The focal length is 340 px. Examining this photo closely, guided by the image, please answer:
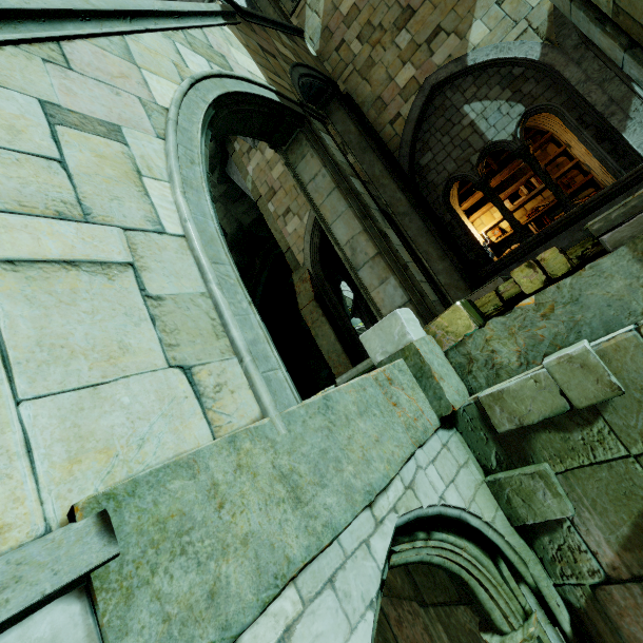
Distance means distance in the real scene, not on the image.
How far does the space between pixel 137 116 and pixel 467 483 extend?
4.39 meters

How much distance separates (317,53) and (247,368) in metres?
11.9

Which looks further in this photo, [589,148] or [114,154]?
[589,148]

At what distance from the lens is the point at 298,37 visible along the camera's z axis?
9999 millimetres

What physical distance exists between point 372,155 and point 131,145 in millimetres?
7170

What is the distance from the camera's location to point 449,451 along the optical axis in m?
3.25

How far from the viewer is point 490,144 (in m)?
7.77

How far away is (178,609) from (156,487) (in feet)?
1.49

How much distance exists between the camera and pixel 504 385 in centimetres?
329

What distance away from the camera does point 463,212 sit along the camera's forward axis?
37.7 ft

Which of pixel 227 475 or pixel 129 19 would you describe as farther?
pixel 129 19

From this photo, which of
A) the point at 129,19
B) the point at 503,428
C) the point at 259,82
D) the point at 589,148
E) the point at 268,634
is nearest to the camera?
the point at 268,634

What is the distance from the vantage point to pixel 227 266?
2568 mm

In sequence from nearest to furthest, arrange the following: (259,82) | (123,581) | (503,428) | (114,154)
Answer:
1. (123,581)
2. (114,154)
3. (503,428)
4. (259,82)

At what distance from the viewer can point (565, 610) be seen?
317 cm

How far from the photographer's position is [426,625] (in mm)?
4145

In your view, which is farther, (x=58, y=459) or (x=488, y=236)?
(x=488, y=236)

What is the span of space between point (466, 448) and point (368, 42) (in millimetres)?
10810

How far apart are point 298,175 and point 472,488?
546 cm

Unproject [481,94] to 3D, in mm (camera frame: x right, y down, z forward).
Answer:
(3737, -5315, 7868)

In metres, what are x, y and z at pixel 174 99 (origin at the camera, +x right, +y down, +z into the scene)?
(-1.43, -2.16, 3.26)

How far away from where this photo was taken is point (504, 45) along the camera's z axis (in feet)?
24.3

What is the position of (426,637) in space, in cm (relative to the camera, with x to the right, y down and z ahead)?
(129, 387, 416)
